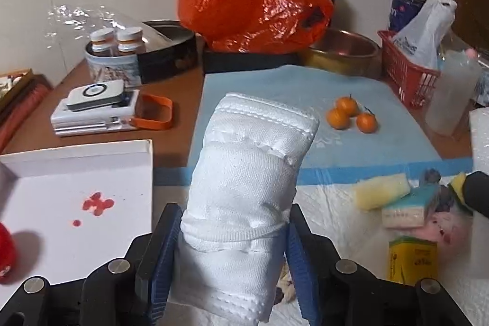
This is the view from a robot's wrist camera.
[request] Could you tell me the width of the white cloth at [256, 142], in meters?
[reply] 0.036 m
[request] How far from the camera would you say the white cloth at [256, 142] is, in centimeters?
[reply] 10.3 cm
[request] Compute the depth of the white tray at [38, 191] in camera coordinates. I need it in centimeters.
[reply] 33.3 cm
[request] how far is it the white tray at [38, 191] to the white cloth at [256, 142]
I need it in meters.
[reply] 0.363 m
